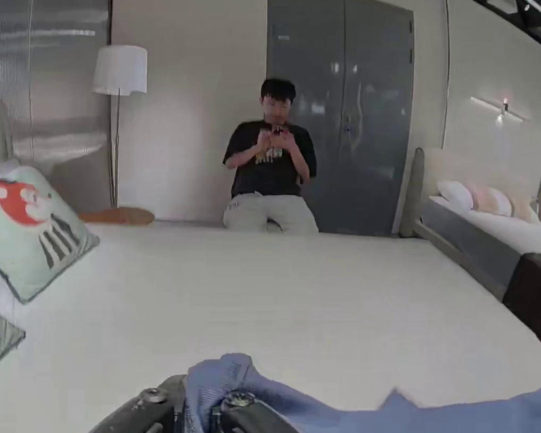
Q: Is the spot at (389, 251) in excess of 62 inches from the lens? (Y/N)
A: N
Q: What's the distance from my viewpoint to the spot at (125, 198)?
A: Approximately 100.7 inches
Q: Of the two, the spot at (320, 144) and the spot at (194, 342), which is closest to the camera?
A: The spot at (194, 342)
Q: Camera-to-spot at (283, 368) range?
A: Approximately 21.0 inches
Q: Between the spot at (320, 144) and the spot at (125, 198), how far is it?
A: Approximately 73.3 inches
Q: does the spot at (139, 281) sit further than 60 inches away from the lens
(Y/N)
A: N
